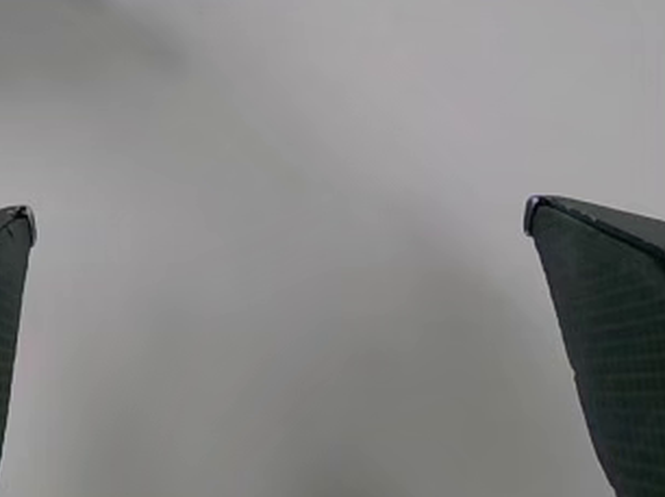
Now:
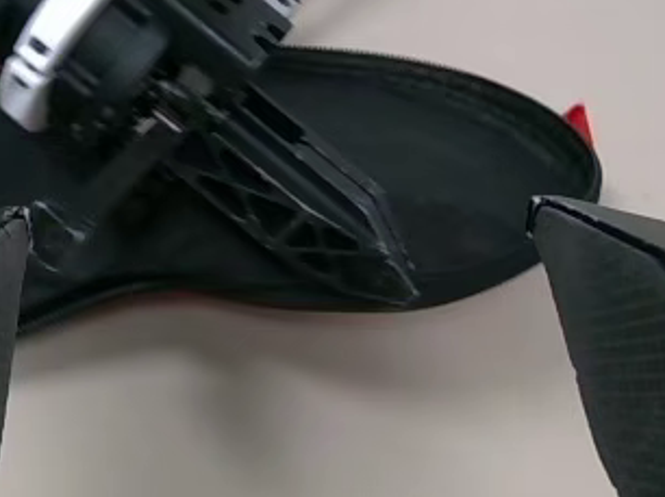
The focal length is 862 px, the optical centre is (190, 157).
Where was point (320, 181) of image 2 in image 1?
moved
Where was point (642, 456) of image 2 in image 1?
on the gripper
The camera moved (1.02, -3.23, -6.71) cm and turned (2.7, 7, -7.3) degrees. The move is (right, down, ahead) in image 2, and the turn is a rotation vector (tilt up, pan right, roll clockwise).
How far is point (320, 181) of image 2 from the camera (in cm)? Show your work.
Same point in image 1: it moved, so can't triangulate
Depth by eye ≈ 21.9 cm
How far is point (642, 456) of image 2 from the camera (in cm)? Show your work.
Same point in image 1: it moves with the camera, so can't triangulate
Depth by eye ≈ 8.0 cm
